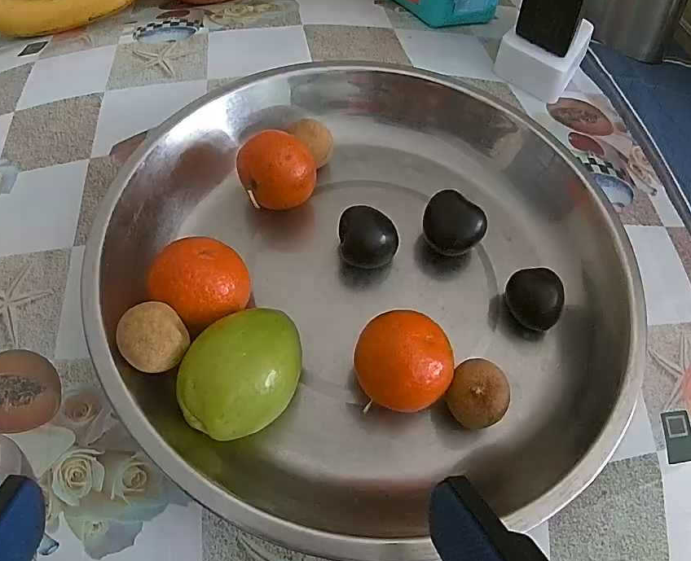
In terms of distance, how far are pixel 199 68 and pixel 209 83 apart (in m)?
0.02

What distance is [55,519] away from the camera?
5.82 inches

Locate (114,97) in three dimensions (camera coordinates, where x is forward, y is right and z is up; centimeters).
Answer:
(27.2, -13.6, 11.8)

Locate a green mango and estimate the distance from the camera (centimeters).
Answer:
[239, 373], 15.4 centimeters

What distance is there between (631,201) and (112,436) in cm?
30.0

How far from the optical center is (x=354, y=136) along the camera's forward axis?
0.26 metres

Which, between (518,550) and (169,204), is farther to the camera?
(169,204)

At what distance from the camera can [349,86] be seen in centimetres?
25.1

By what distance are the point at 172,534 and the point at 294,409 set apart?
0.07 m

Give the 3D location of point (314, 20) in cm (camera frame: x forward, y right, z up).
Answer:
(32.9, -1.3, 18.9)

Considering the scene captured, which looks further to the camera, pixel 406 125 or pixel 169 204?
pixel 406 125

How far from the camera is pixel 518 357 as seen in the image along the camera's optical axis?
20.3cm

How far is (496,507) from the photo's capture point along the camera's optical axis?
5.80 inches

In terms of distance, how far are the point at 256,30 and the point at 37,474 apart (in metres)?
0.31

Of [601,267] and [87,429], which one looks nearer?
[87,429]

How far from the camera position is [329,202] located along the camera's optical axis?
0.24m

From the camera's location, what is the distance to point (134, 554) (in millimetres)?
147

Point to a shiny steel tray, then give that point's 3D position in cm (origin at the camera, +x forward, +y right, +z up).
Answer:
(595,208), at (21.3, 11.9, 3.6)

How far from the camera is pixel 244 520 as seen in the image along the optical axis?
13.1 centimetres
